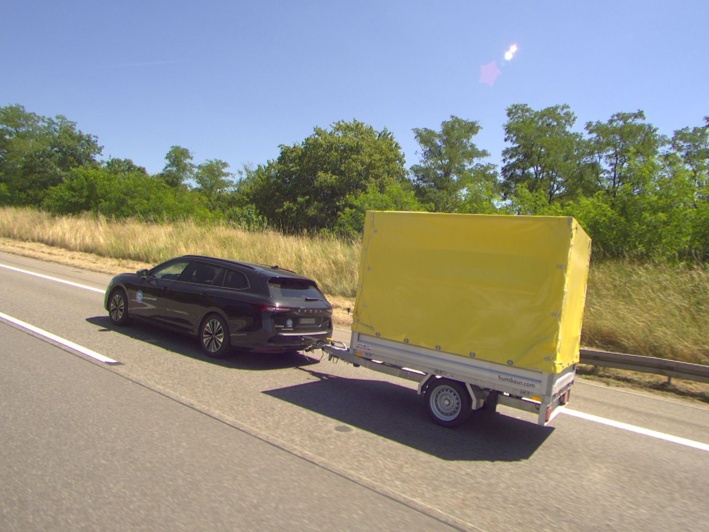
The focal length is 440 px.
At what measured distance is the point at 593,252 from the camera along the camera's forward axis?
12.9ft

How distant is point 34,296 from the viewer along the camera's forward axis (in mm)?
10555

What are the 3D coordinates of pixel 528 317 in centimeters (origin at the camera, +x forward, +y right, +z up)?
(419, 171, -48)

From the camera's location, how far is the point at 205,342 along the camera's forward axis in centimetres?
757

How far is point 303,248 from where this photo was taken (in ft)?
61.7

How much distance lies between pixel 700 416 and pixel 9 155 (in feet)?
220

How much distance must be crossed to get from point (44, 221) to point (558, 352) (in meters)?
39.9

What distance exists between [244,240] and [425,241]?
17.9m

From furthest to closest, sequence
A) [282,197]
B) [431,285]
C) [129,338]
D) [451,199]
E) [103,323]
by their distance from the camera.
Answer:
[282,197] > [451,199] > [103,323] > [129,338] > [431,285]

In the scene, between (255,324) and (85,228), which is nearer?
(255,324)

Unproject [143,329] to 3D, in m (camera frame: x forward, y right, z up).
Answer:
(7.71, -3.65, -1.07)

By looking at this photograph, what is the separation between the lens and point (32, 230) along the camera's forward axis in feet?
109

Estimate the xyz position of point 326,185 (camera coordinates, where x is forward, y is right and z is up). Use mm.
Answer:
(26971, -1661, 4686)

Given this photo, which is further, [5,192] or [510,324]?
[5,192]

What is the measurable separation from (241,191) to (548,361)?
2935 cm

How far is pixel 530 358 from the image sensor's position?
413cm

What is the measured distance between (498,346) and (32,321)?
755 cm

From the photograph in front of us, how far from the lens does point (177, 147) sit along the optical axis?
43.2m

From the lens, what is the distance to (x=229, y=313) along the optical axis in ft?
21.5

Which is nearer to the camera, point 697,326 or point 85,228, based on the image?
point 697,326

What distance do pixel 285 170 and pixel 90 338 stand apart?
1010 inches

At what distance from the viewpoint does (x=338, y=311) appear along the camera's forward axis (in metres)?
6.01

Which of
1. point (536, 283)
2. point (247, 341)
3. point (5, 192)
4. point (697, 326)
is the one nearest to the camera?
point (536, 283)
